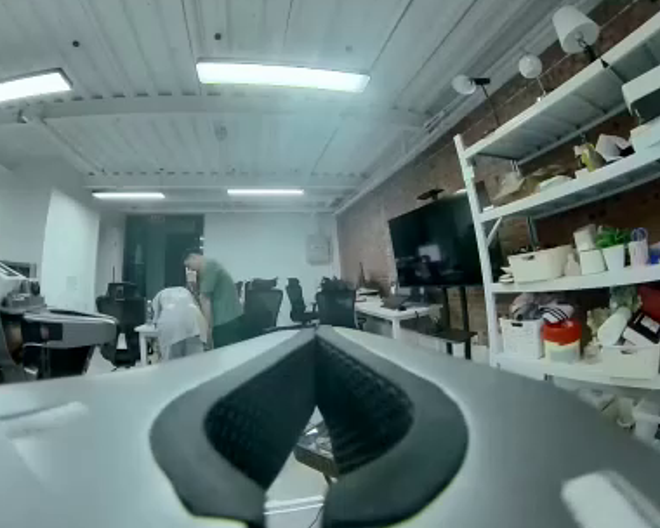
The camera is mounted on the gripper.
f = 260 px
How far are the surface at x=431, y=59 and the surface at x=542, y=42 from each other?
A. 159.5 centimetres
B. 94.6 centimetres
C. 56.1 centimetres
B
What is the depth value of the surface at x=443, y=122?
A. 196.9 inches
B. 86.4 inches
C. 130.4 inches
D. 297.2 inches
B
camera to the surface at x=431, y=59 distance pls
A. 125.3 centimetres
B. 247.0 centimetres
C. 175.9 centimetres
C
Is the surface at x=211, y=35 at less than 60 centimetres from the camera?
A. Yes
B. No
B
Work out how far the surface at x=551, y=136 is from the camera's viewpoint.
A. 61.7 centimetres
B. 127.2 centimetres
B
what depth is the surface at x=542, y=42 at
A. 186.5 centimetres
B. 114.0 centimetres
B
